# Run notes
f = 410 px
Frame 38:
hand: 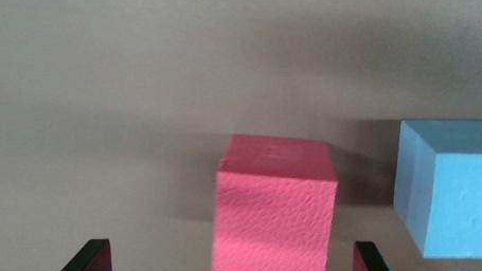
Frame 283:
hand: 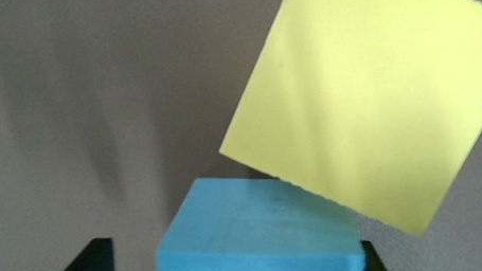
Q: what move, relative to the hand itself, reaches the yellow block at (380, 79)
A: right: 4 cm, up: 7 cm, back: 5 cm
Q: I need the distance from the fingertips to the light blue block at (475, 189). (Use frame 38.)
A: 13 cm
